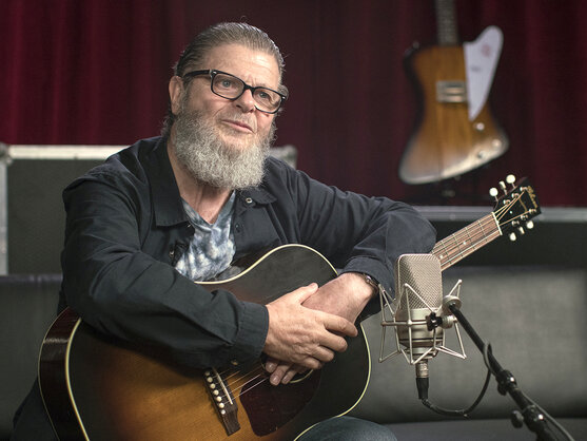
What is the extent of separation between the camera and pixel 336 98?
4.33 metres

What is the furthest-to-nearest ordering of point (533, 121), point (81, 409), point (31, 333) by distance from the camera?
1. point (533, 121)
2. point (31, 333)
3. point (81, 409)

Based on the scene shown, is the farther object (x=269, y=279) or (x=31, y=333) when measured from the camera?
(x=31, y=333)

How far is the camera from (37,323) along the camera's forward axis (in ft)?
7.41

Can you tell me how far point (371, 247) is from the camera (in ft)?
6.44

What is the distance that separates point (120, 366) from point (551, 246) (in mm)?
1864

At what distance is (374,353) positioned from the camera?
7.61 ft

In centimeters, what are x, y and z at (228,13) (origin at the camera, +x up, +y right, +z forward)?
(104, -33, 414)

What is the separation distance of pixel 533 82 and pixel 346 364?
2435 millimetres

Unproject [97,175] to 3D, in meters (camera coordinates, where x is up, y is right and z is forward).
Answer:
(0.10, -0.42, 1.76)

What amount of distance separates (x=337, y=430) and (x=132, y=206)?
658 millimetres

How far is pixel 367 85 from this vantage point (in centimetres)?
425

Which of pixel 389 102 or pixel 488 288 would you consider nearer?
pixel 488 288

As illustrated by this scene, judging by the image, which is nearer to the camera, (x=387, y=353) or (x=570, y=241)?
(x=387, y=353)

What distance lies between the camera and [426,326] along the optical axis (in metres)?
1.30

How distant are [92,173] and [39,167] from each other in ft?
4.56

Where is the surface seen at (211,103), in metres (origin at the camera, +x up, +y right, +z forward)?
(0.27, -0.19, 1.94)

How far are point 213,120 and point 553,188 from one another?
7.78 feet

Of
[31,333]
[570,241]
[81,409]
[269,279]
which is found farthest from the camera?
[570,241]

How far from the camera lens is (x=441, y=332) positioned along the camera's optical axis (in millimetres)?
1315

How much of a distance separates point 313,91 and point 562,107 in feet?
4.20

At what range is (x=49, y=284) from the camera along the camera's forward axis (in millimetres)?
2302

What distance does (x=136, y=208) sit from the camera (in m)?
1.83
